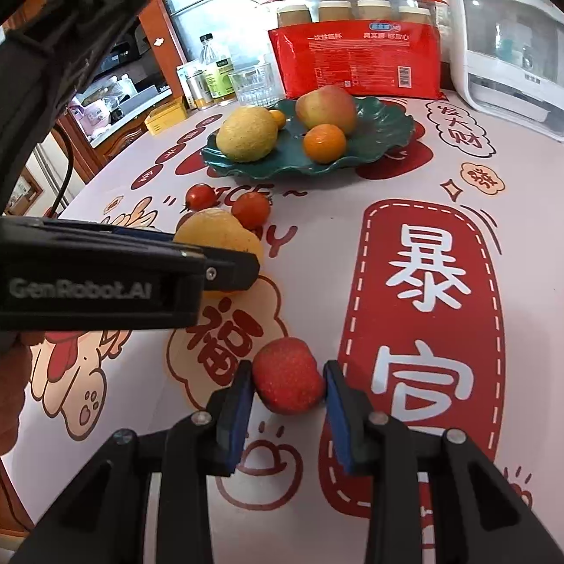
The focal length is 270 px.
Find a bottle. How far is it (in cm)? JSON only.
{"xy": [218, 79], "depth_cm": 42.4}
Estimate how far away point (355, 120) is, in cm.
22.5
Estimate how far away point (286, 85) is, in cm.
36.3
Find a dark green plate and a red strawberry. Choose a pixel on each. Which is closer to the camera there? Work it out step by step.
Dark green plate: pixel (385, 126), depth ≈ 23.0 cm
Red strawberry: pixel (288, 380), depth ≈ 10.5 cm
Depths: 10.5 < 23.0
Closer: red strawberry
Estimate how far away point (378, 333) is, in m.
0.13
